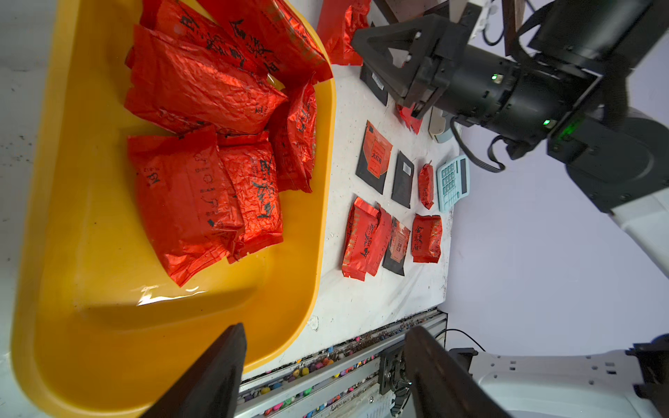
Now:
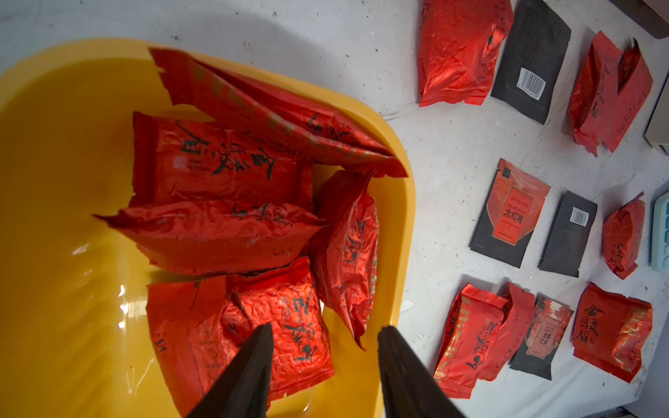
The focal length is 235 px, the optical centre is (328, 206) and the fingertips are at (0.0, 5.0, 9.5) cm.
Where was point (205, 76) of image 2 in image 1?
out of view
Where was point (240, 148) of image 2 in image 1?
[222, 40]
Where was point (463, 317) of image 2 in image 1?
[356, 218]
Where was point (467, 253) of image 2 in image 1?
[354, 178]
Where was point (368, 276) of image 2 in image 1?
[310, 144]
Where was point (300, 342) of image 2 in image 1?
[263, 200]
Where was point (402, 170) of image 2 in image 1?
[330, 74]
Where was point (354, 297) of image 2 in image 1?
[304, 155]
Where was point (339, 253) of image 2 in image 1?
[294, 121]
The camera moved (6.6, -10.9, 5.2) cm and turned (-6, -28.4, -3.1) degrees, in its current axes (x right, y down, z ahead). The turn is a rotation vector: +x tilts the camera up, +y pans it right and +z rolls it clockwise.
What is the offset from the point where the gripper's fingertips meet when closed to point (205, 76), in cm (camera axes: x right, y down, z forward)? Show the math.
Match in image 1: out of view, so can't triangulate
Estimated depth ≈ 7.5 cm
Right of the camera ≈ -4.0 cm
Down from the camera ≈ -3.9 cm
From the fingertips = (right, down, depth) - fingertips = (-4.0, -3.9, 7.5) - (0.0, 5.0, 9.5) = (-4.0, -8.9, -2.0) cm
Would closing now pinch that exact spot? no
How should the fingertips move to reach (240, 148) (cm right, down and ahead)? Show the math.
Match in image 1: (222, 40)
Lens distortion: small, but non-square pixels can throw off triangulation
Estimated depth ≈ 12.9 cm
Right of the camera ≈ -4.8 cm
Down from the camera ≈ -2.9 cm
From the fingertips = (right, down, depth) - fingertips = (-4.8, -2.9, 12.9) - (0.0, 5.0, 9.5) = (-4.8, -7.9, 3.4) cm
Would closing now pinch that exact spot? no
